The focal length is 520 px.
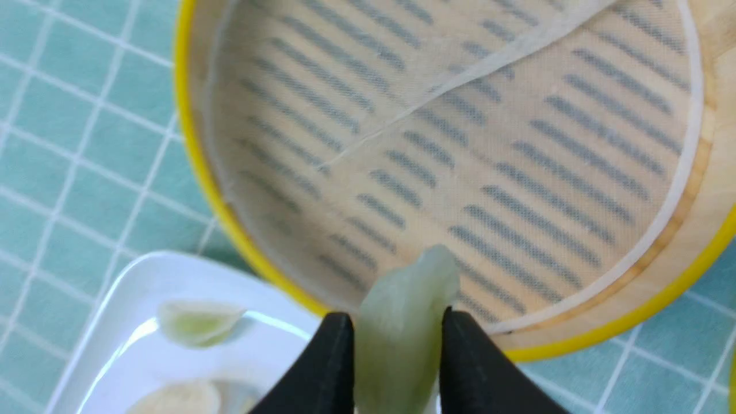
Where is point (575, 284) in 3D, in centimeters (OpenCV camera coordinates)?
(10.7, 3.8, 27.0)

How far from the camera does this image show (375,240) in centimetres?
27.7

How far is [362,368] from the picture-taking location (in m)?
0.117

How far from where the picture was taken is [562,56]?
0.873ft

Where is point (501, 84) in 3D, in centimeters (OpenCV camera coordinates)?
(6.9, -6.6, 27.0)

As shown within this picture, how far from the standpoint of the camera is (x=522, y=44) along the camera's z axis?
0.268 metres

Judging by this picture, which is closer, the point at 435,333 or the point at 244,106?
the point at 435,333

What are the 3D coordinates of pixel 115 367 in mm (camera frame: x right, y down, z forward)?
(-140, 86, 290)

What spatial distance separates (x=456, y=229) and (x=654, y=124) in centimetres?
11.1

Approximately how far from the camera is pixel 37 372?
298 millimetres

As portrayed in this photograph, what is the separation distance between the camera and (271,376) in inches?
11.01

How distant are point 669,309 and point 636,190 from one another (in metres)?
0.077

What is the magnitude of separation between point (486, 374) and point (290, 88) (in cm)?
22.6

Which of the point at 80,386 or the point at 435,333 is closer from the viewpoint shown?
the point at 435,333

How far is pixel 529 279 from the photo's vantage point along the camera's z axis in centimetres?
27.2

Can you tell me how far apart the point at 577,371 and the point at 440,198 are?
128mm

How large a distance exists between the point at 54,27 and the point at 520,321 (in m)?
0.306

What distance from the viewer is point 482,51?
0.886 feet

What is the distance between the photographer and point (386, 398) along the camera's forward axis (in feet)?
0.380

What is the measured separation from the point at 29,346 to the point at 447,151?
10.24 inches
